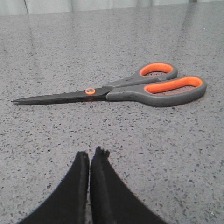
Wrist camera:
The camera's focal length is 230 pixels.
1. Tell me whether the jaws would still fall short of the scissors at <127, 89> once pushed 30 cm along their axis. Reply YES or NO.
NO
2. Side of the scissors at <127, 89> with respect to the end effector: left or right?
right
